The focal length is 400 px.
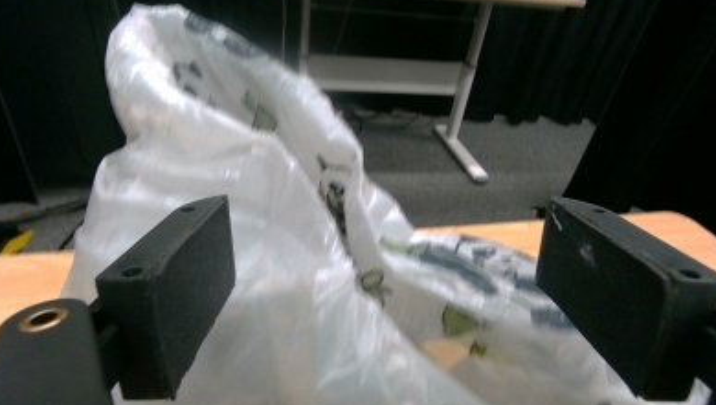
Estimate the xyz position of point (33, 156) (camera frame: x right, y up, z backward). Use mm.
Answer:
(-1018, 144, -1214)

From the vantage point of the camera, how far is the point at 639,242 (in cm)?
7.6

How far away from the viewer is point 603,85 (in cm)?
226.0

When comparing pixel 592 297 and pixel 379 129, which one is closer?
pixel 592 297

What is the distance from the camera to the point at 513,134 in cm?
212.6

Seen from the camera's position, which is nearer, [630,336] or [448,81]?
[630,336]

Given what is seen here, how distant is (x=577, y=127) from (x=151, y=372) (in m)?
2.637

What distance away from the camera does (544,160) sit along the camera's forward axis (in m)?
1.938

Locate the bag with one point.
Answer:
(290, 251)

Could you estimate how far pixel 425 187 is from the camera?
1.613m

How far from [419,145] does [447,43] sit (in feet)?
1.557

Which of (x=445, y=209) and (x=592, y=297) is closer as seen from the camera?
(x=592, y=297)

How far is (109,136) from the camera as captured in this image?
1.249m

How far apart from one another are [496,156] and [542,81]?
0.580 metres

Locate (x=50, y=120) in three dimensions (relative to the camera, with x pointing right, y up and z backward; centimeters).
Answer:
(-92.3, 24.8, -116.1)

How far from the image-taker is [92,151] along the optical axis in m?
1.261

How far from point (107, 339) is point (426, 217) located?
4.702 feet

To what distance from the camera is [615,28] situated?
2.062 meters
